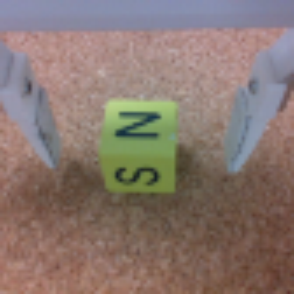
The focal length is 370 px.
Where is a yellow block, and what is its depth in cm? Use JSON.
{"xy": [138, 152], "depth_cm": 16.2}
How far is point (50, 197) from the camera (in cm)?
18.9
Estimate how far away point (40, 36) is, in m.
0.270
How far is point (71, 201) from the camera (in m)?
0.187
